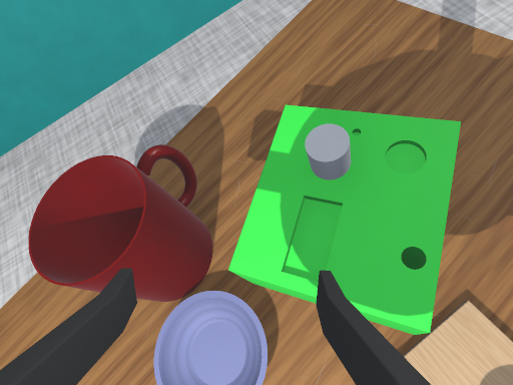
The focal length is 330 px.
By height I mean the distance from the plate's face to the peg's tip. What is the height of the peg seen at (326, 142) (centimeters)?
2.4
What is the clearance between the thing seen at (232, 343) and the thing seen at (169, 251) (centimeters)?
1.0
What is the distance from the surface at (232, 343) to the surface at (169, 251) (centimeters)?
8.5
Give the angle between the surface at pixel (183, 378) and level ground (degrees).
42
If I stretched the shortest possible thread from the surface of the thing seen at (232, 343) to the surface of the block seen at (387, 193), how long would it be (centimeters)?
1.3
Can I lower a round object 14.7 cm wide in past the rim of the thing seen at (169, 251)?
Nope.
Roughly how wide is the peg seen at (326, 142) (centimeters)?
2.6
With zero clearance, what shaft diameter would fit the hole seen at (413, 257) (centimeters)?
1.3
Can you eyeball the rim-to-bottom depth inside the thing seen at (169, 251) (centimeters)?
9.4
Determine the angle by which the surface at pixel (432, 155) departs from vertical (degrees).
90
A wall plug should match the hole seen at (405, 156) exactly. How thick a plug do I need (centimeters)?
2.3
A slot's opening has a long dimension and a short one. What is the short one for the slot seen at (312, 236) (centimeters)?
2.5
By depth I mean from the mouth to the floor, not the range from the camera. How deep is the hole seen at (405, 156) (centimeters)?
0.4
